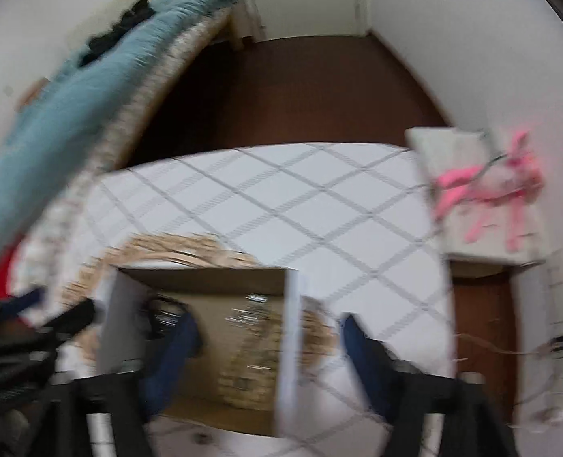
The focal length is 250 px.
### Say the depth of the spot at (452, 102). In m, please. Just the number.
0.748

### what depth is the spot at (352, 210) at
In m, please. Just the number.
0.261

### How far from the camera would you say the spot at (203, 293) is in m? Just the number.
0.233

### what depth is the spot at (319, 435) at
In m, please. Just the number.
0.160

